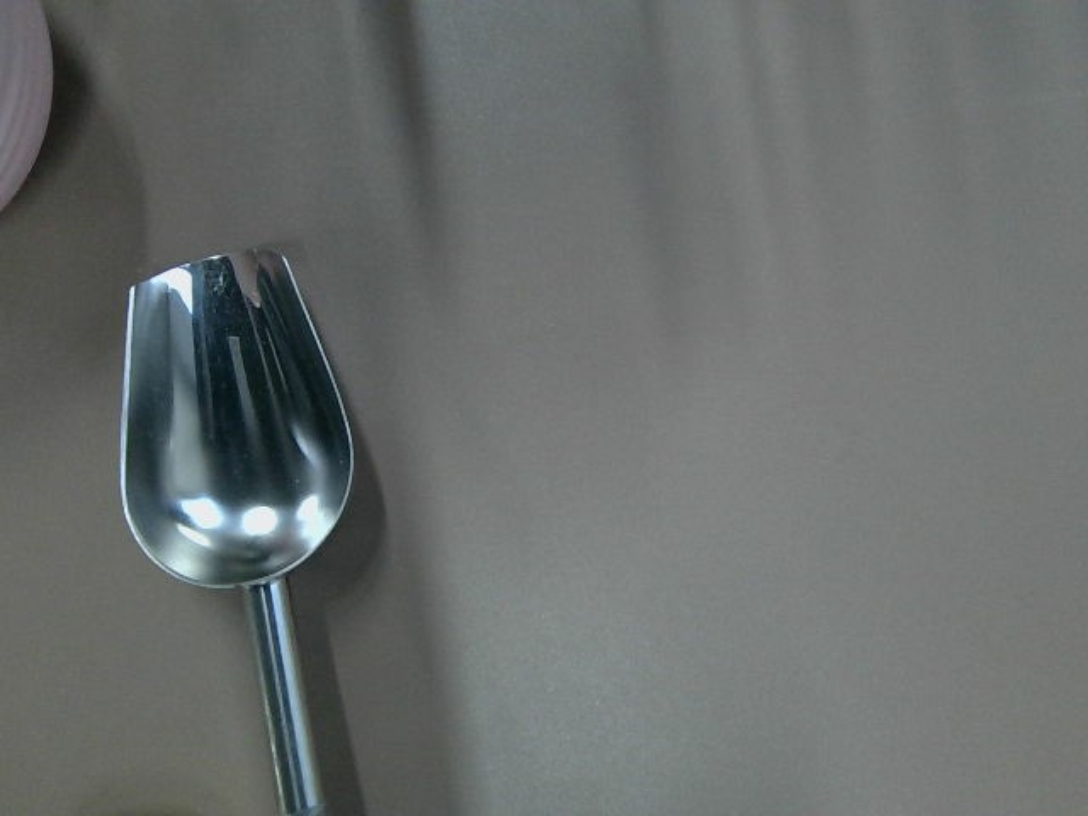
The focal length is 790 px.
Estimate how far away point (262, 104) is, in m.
0.357
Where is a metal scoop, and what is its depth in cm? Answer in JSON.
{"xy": [235, 437], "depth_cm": 33.2}
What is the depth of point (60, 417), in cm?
36.3
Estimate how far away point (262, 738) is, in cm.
36.8
